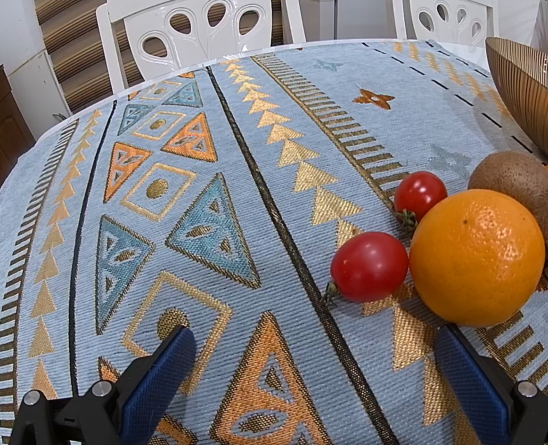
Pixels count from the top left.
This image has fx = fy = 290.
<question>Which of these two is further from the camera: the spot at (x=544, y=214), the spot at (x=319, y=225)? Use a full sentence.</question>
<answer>Measured from the camera, the farther of the spot at (x=544, y=214) and the spot at (x=319, y=225) is the spot at (x=319, y=225).</answer>
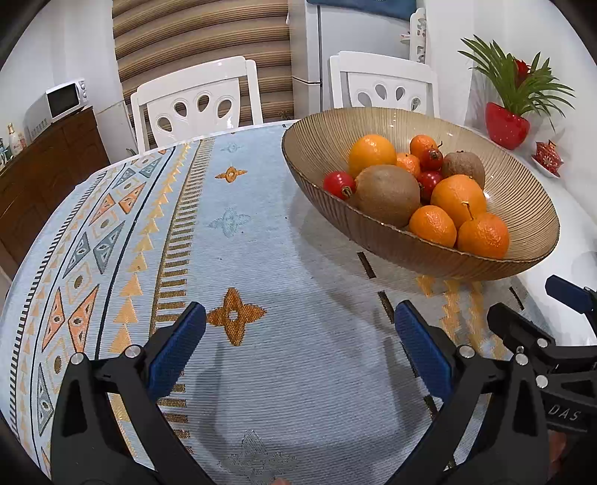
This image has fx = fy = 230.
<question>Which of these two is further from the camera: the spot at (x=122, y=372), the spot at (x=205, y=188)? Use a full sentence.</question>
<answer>Measured from the camera, the farther of the spot at (x=122, y=372) and the spot at (x=205, y=188) is the spot at (x=205, y=188).</answer>
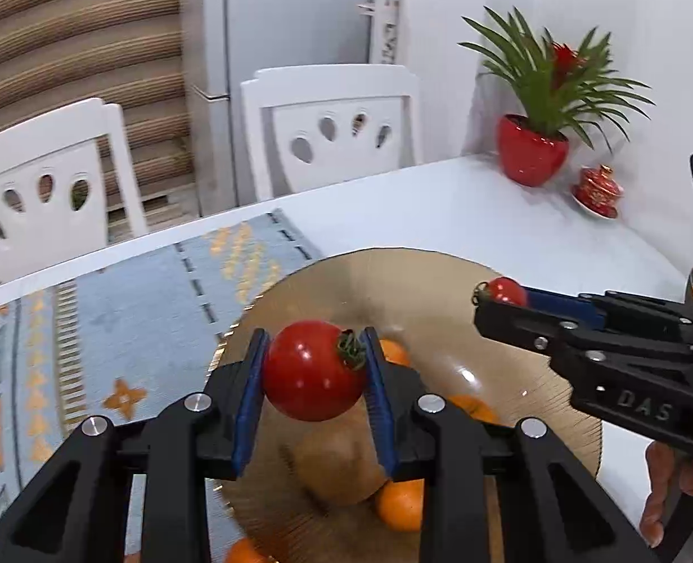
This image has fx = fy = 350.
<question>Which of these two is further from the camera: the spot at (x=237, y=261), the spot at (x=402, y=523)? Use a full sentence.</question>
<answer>Measured from the camera, the farther of the spot at (x=237, y=261) and the spot at (x=402, y=523) is the spot at (x=237, y=261).</answer>
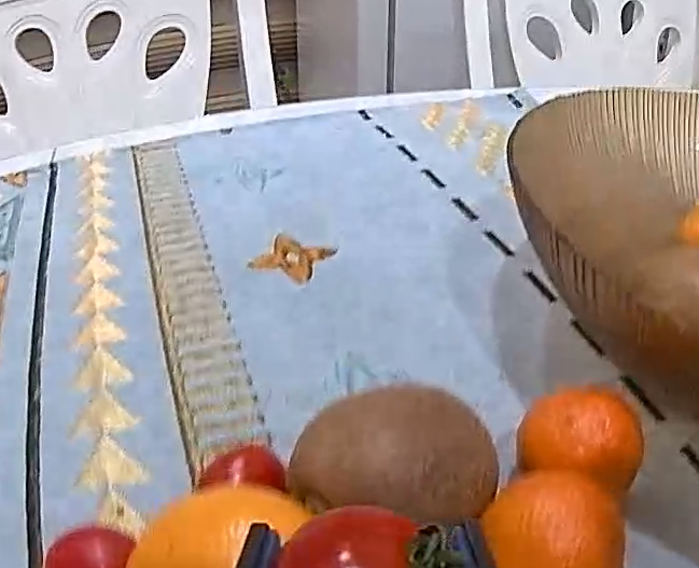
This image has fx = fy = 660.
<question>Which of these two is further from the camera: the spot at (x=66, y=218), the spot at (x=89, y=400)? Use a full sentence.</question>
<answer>Measured from the camera, the farther of the spot at (x=66, y=218) and the spot at (x=89, y=400) is the spot at (x=66, y=218).</answer>
